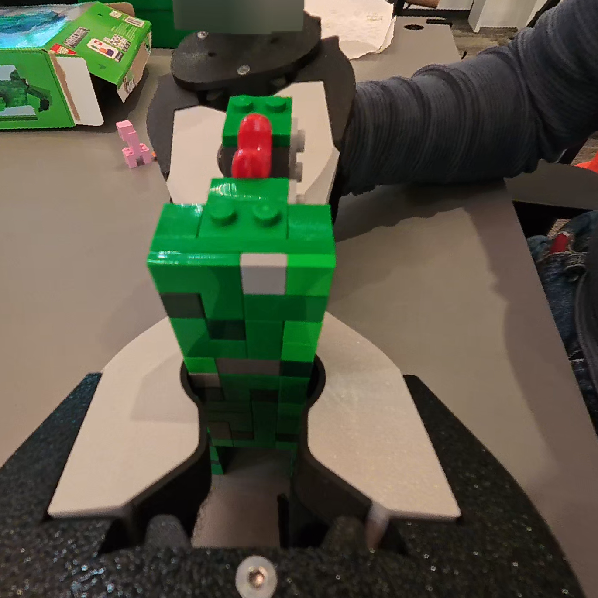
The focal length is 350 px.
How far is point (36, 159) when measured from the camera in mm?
359

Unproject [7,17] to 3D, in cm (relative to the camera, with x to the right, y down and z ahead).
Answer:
(-36.9, -34.9, 43.3)

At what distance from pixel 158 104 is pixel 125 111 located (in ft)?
1.17

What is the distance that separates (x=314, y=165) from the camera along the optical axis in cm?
14.0

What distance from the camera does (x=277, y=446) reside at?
0.13 m

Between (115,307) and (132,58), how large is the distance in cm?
37.1

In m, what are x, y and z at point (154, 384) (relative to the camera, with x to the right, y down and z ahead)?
(-0.037, 0.022, 0.083)

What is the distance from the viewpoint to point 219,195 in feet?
0.23

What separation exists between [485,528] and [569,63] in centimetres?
35.7

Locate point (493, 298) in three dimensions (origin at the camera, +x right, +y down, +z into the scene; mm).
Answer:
(131, 3, 266)

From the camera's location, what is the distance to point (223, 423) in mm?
110

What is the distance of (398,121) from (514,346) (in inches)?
6.92

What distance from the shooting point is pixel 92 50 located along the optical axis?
0.40m

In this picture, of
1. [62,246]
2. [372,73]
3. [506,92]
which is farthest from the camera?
[372,73]

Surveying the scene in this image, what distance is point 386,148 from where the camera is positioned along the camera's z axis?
0.946 ft

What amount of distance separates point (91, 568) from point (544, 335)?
10.79 inches

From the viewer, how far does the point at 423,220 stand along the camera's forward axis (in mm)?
325

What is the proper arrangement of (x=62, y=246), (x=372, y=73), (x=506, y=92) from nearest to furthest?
(x=62, y=246) → (x=506, y=92) → (x=372, y=73)

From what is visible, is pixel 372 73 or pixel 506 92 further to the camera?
pixel 372 73

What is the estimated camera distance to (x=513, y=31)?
3419mm

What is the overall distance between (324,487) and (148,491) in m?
0.03
